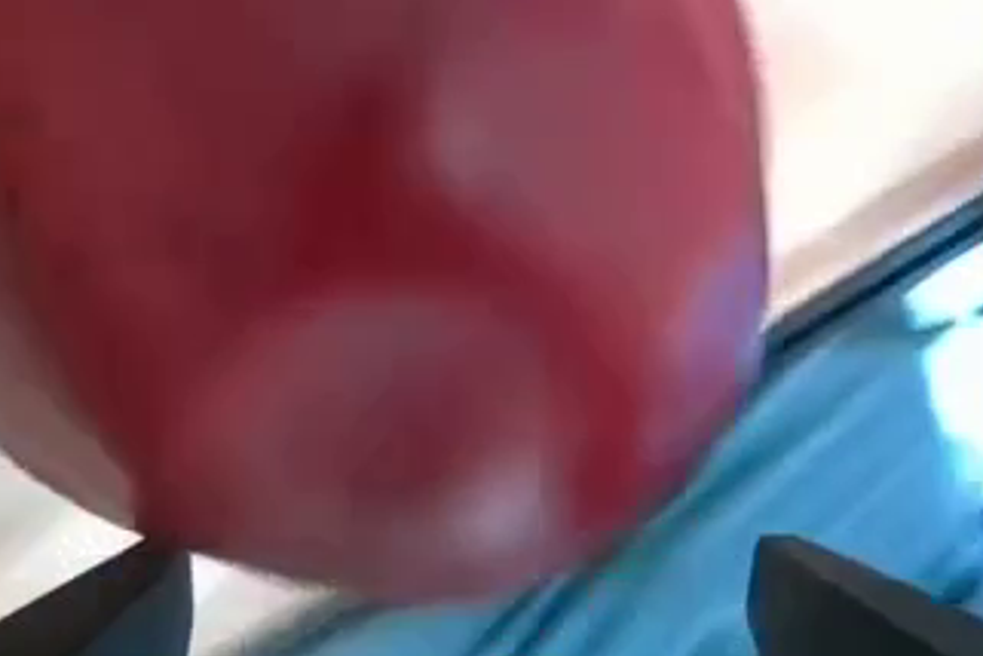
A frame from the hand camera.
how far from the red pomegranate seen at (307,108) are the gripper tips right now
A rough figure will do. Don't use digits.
Six centimetres.
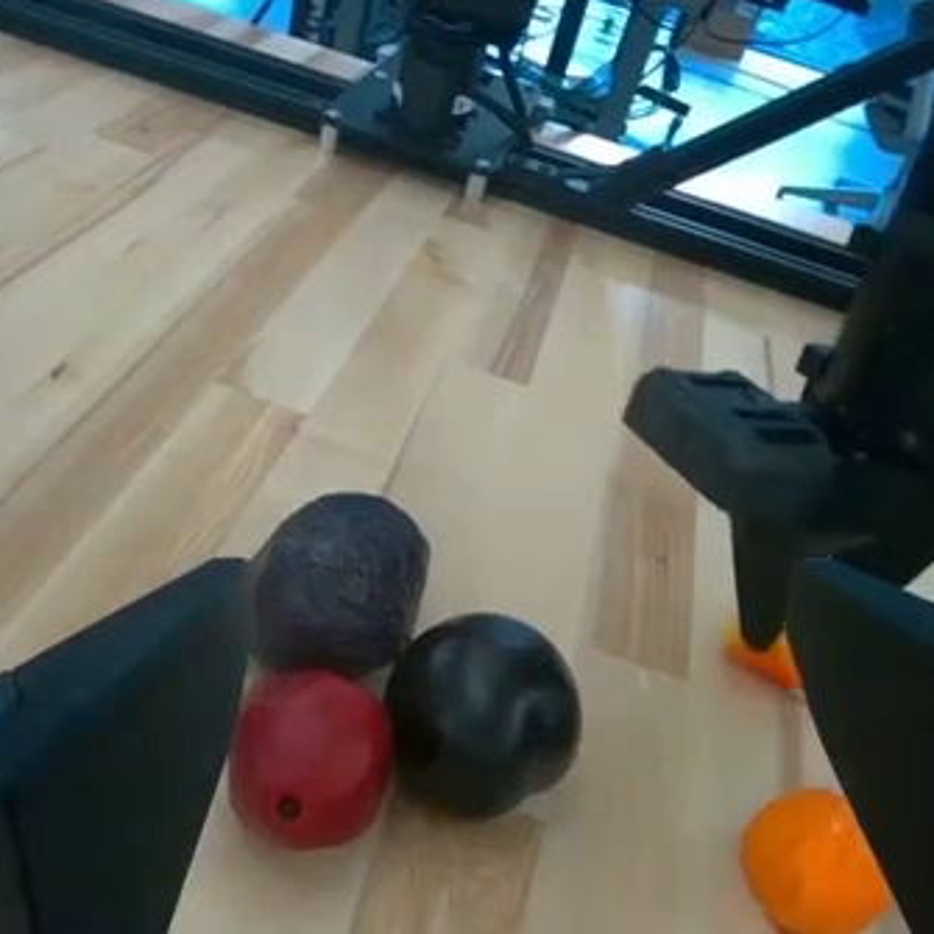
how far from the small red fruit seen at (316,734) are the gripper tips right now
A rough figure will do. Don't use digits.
Fourteen centimetres.
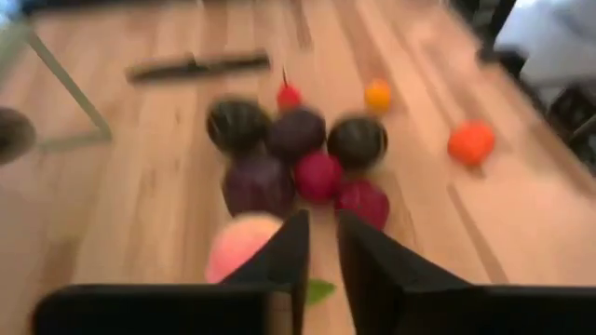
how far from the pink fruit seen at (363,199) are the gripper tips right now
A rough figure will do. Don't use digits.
Fifteen centimetres.
